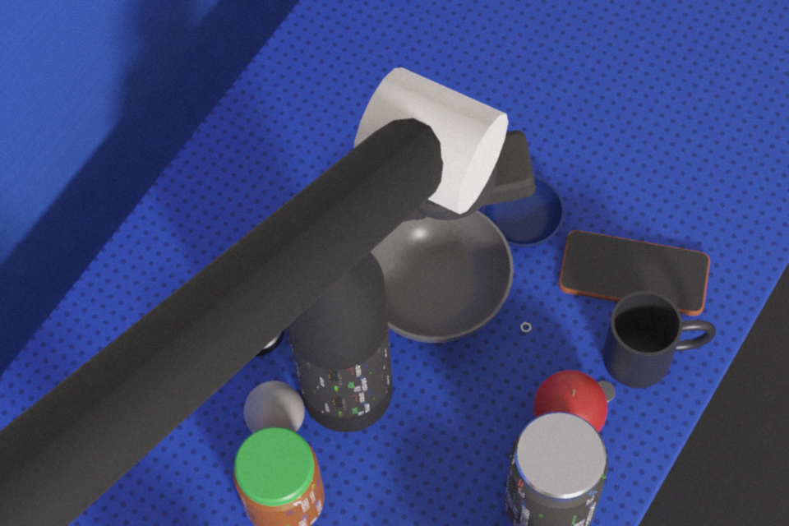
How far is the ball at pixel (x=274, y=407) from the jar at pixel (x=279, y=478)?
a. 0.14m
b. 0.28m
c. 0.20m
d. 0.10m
d.
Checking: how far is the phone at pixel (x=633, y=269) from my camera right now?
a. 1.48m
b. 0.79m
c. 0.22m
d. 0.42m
a.
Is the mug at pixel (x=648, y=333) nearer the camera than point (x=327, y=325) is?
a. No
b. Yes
a.
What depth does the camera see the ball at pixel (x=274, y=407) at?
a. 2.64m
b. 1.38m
b.
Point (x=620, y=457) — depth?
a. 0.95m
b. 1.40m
b.
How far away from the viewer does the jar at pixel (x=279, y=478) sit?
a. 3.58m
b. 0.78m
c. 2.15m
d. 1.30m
d.
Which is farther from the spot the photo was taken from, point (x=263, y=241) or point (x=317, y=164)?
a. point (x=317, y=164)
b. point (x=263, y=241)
a.
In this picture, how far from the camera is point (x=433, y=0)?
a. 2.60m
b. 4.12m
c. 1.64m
c.
